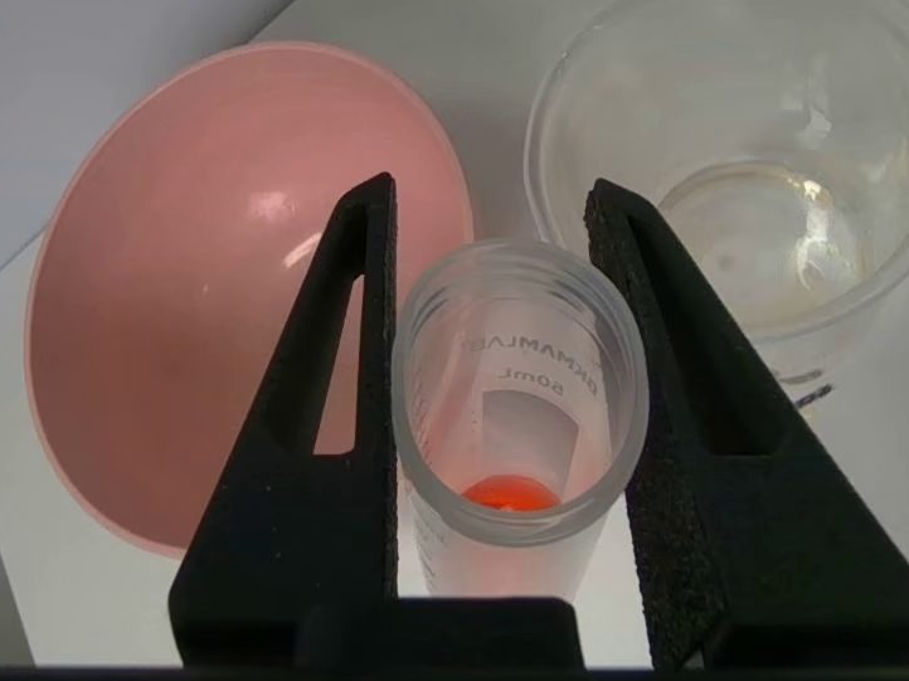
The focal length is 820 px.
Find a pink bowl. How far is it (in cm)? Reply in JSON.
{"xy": [210, 181], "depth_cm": 28.5}
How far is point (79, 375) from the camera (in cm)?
25.9
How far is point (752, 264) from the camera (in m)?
0.249
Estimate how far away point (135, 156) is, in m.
0.271
